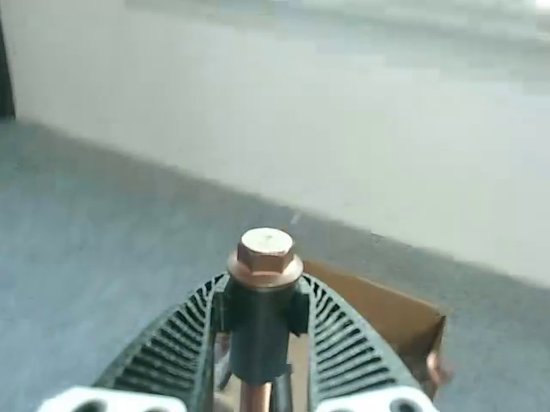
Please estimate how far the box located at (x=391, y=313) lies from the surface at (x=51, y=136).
23.8in
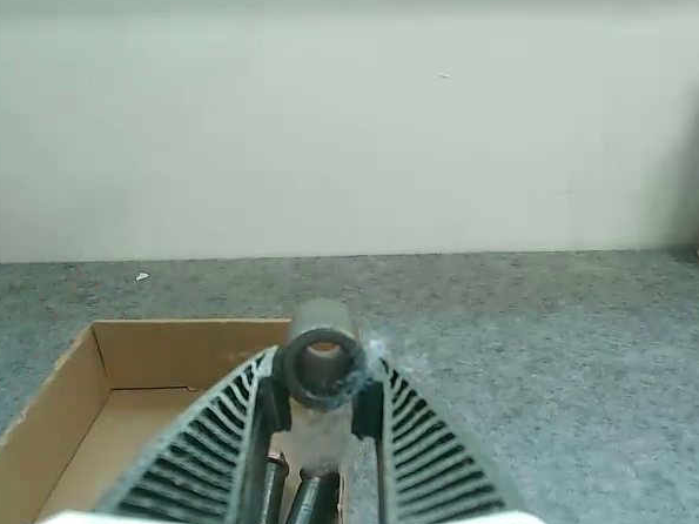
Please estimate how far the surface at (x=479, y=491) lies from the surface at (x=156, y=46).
15.7in
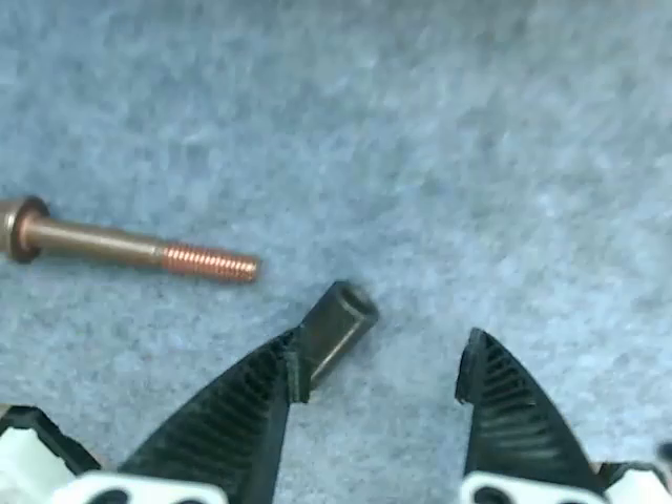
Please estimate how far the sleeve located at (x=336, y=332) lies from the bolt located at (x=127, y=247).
2.6in
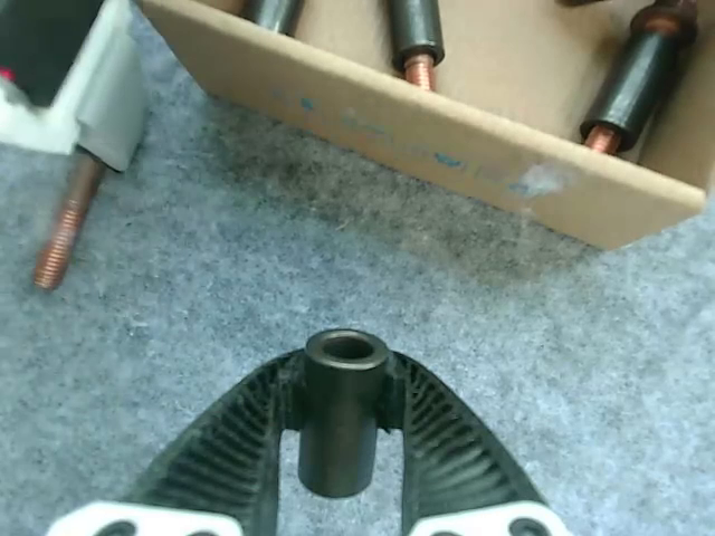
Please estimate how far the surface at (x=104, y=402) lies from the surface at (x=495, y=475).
5.1in
